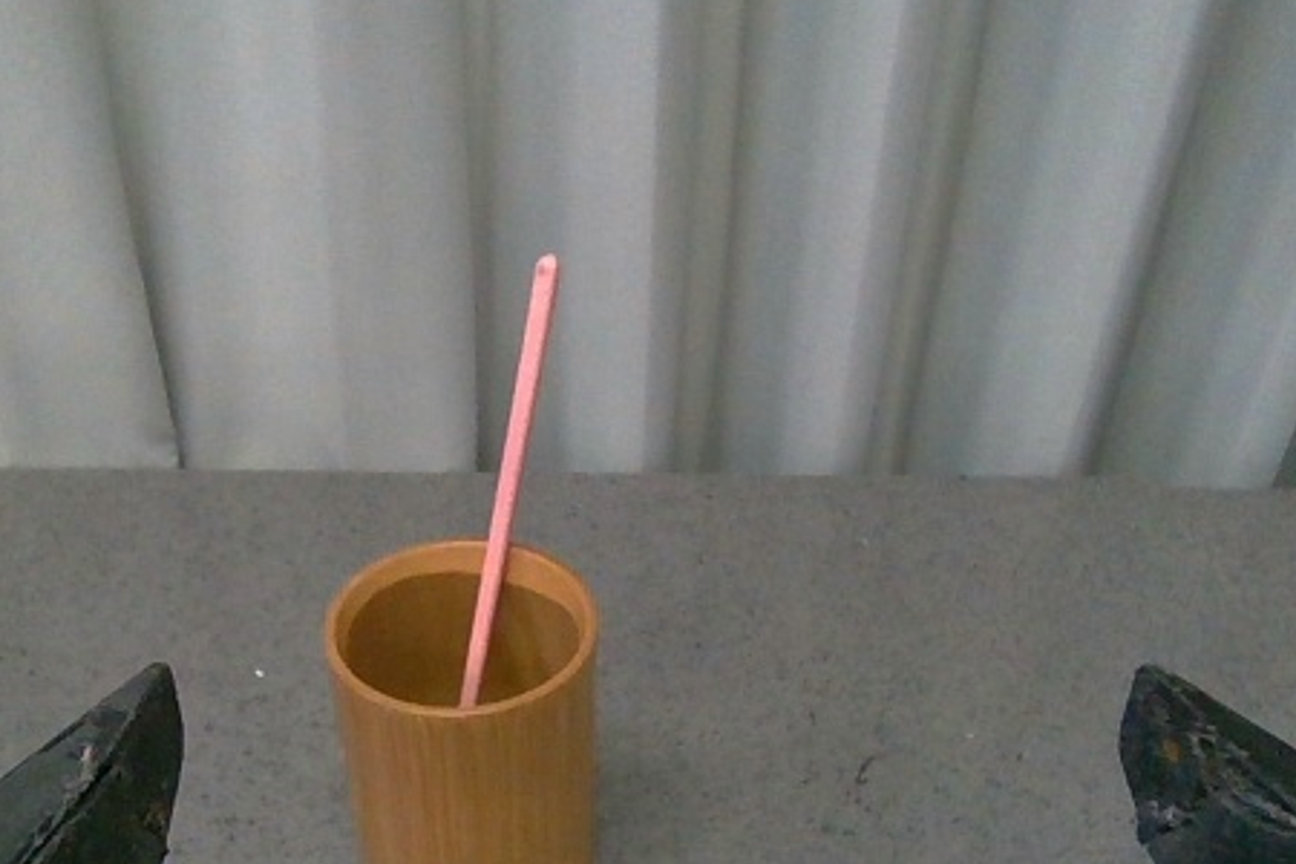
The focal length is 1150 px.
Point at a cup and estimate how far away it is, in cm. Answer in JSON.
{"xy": [473, 799], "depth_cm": 33.0}
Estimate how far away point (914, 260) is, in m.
0.639
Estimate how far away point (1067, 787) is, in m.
0.456
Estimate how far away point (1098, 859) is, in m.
0.426
